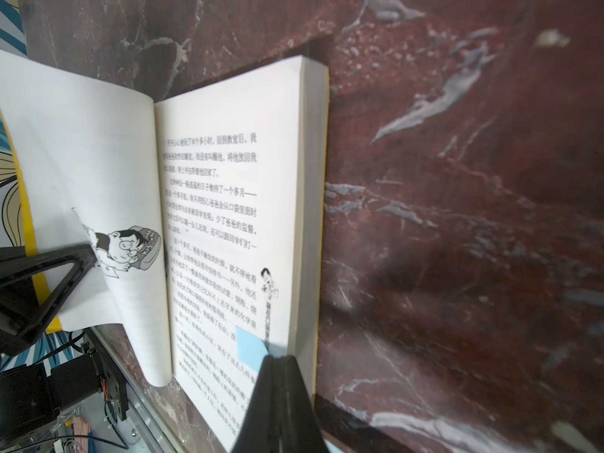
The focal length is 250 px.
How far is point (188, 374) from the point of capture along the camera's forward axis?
193mm

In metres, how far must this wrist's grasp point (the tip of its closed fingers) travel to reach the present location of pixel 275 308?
0.028

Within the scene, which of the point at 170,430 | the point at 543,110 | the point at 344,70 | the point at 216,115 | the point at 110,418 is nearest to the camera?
the point at 543,110

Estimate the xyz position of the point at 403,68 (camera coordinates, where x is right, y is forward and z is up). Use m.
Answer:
(0.034, 0.089, 0.050)

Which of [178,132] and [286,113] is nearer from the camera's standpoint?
[286,113]

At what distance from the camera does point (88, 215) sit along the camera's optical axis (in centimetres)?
14.5

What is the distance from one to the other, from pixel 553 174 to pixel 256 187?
0.318 feet

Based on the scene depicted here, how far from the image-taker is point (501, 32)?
0.243 ft

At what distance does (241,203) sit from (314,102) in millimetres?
54

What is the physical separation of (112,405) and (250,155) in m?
0.509

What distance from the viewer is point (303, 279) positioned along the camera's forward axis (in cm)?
11.5

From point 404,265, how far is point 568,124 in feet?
0.183

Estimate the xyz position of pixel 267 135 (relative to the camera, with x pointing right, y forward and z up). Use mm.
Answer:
(-15, 107, 36)

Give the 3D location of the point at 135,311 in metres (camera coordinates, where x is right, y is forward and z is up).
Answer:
(-0.122, 0.175, -0.057)

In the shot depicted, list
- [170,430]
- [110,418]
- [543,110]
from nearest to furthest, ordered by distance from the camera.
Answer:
[543,110]
[170,430]
[110,418]

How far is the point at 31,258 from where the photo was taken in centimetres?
16.7

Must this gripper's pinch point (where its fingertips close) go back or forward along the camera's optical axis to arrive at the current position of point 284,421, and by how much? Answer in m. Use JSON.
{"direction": "back", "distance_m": 0.027}

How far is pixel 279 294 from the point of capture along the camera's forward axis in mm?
116

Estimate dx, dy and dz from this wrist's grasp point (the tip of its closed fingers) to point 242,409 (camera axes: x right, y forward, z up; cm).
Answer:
(-2.7, 5.2, -5.1)

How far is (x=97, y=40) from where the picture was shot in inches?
9.15

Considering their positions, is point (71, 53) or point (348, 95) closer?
point (348, 95)

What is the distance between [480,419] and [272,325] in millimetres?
81

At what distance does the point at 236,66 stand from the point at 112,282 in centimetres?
15.4

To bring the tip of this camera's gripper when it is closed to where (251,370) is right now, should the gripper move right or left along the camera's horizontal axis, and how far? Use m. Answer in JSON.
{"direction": "left", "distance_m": 0.019}

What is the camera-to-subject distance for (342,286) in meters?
0.117

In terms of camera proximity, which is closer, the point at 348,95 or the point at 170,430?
the point at 348,95

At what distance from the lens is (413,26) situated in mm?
85
